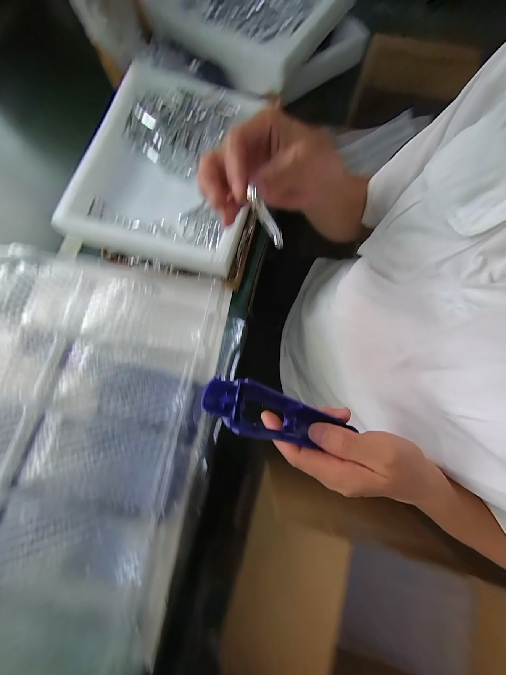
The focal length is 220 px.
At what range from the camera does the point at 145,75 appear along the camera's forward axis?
39.9cm

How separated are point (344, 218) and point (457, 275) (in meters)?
0.238

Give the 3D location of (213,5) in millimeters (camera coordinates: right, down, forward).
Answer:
(-73, -620, 402)

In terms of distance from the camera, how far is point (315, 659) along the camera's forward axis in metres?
0.354

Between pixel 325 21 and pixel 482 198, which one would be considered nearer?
pixel 482 198

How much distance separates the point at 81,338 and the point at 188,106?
0.452m

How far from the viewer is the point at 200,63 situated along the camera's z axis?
0.441 m

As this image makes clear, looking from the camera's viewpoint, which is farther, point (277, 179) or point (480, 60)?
point (480, 60)

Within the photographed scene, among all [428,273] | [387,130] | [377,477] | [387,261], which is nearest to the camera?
[377,477]

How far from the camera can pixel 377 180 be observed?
33.4 cm

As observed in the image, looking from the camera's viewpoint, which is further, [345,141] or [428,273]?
[345,141]

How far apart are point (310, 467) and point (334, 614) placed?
1.550 ft

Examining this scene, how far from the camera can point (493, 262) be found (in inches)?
7.52

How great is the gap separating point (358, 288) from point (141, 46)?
642 mm

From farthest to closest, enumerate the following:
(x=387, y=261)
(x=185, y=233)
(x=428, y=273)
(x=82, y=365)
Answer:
(x=185, y=233)
(x=82, y=365)
(x=387, y=261)
(x=428, y=273)

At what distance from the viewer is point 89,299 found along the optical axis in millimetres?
338

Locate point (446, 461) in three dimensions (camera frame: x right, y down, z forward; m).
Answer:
(0.200, 0.128, 0.223)

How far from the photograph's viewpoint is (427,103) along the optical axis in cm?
100.0

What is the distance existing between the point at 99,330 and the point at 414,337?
0.431 metres

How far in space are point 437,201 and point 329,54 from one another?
19.62 inches

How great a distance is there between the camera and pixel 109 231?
0.349 metres

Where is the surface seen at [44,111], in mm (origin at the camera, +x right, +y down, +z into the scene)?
(-578, -625, 595)

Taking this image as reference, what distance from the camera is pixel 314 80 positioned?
45.5cm
